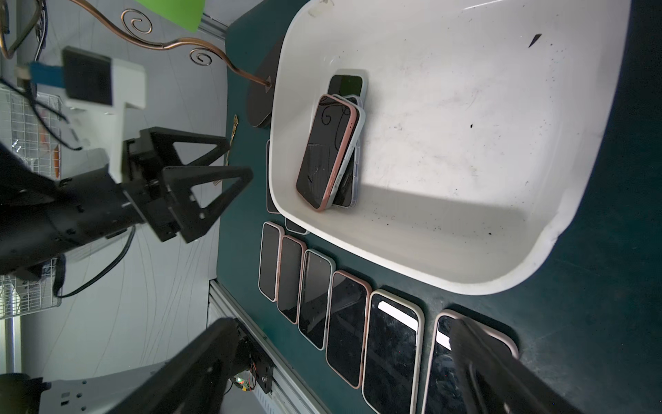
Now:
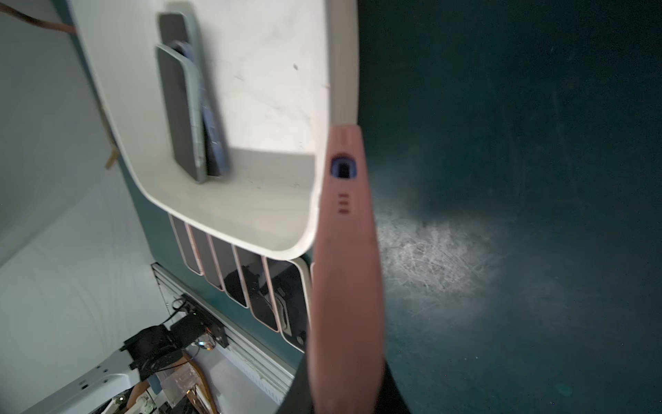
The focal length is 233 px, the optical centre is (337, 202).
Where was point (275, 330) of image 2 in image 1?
[353, 385]
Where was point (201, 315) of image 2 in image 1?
[251, 346]
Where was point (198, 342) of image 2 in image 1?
[237, 377]
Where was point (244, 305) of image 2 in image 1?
[318, 346]
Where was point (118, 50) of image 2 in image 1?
[297, 94]
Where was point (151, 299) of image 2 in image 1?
[197, 316]
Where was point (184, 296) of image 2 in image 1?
[237, 321]
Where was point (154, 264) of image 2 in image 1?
[212, 280]
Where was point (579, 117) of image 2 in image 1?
out of view
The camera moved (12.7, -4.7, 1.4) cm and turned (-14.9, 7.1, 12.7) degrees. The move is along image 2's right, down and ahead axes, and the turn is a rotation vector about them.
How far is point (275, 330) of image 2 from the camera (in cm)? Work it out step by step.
Same point in image 1: (353, 385)
Lens distortion: small, but non-square pixels can throw off triangulation
Depth by eye: about 38.9 cm
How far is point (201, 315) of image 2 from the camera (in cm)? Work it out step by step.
Same point in image 1: (251, 346)
Lens distortion: small, but non-square pixels can throw off triangulation
Depth by eye: about 57.7 cm
